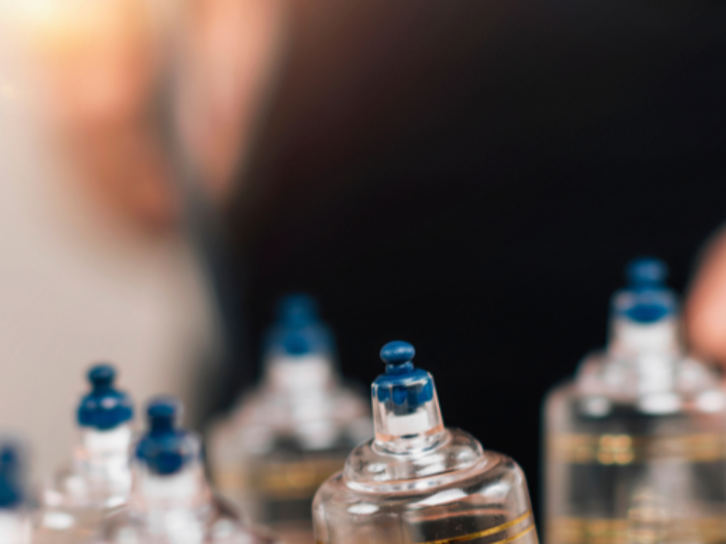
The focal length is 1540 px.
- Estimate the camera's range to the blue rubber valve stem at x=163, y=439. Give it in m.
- 0.290 metres or so.
